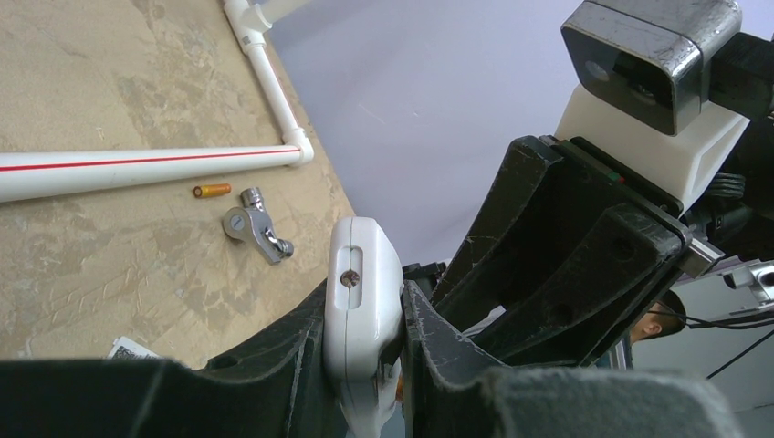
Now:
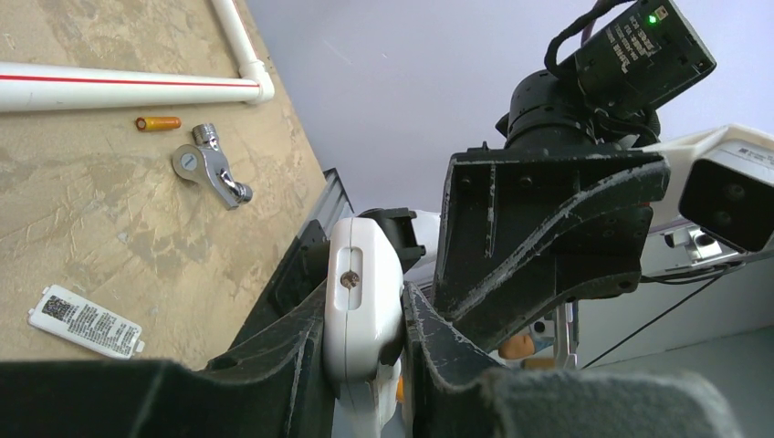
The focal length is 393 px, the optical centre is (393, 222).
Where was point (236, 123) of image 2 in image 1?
[280, 185]
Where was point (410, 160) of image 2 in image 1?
[445, 209]
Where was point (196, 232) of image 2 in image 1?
[243, 286]
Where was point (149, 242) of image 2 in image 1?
[201, 296]
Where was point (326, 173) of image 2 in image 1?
hidden
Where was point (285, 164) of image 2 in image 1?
[324, 220]
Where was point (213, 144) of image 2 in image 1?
[258, 205]
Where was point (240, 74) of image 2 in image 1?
[283, 140]
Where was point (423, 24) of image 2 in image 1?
[449, 83]
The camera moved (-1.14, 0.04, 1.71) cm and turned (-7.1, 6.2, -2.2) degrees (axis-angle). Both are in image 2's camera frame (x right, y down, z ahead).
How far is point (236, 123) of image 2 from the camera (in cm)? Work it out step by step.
In image 1: (280, 185)
Lens distortion: small
Corrected for the turn = (280, 185) rotated by (7.1, -6.2, 2.2) degrees = (232, 127)
Shift in x = 232 - 236 = -4 px, too small to triangulate
Depth by eye ≈ 45.5 cm
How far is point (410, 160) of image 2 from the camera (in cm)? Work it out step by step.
In image 1: (445, 209)
Lens distortion: small
Corrected for the turn = (445, 209) rotated by (7.1, -6.2, 2.2) degrees = (404, 161)
Shift in x = 404 - 410 = -6 px, too small to triangulate
Depth by eye ≈ 74.2 cm
